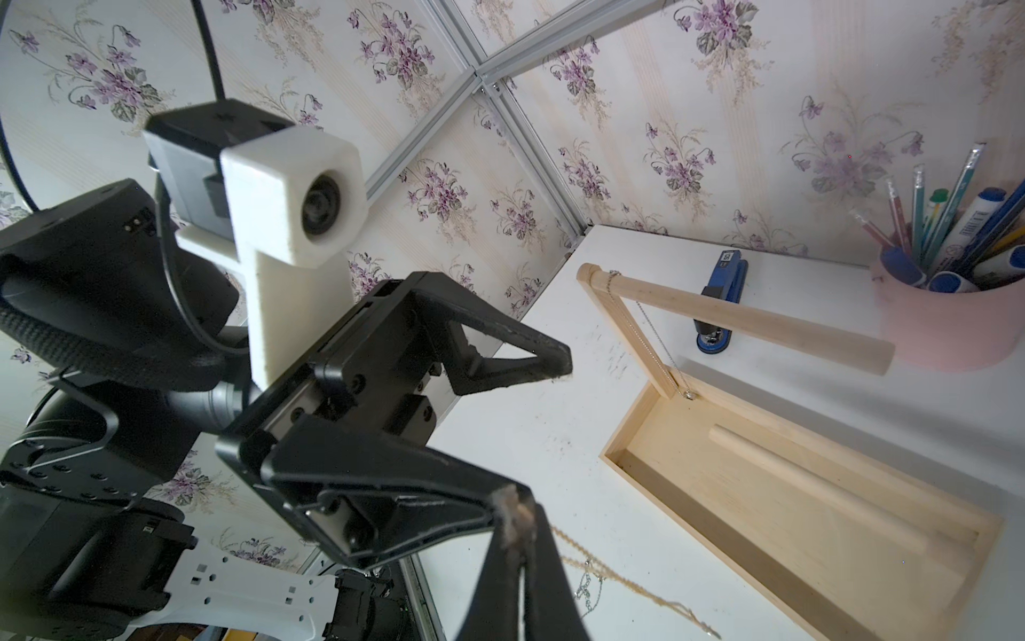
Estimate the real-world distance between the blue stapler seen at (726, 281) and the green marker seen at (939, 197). I get 0.211 metres.
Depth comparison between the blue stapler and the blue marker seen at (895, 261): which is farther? The blue stapler, by depth.
